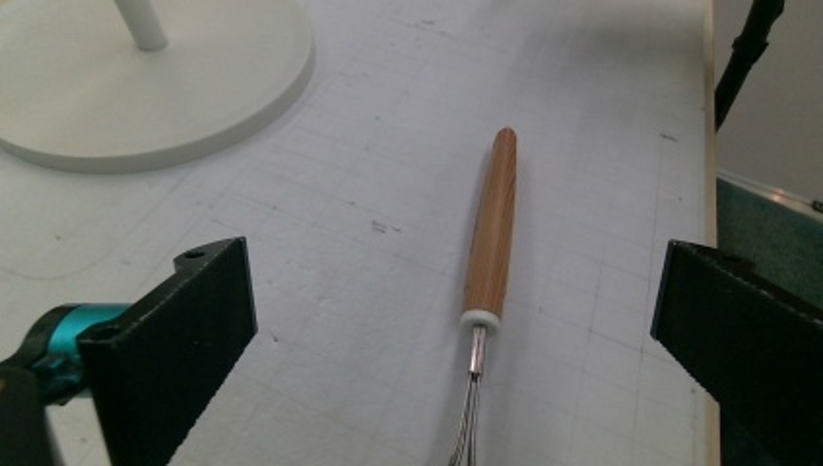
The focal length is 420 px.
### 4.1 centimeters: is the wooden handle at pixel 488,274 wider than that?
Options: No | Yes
No

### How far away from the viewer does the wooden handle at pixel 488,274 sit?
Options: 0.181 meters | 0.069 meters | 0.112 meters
0.181 meters

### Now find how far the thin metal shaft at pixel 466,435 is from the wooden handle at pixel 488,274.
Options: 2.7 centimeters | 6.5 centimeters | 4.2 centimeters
6.5 centimeters

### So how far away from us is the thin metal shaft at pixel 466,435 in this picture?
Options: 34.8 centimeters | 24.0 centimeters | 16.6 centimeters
16.6 centimeters

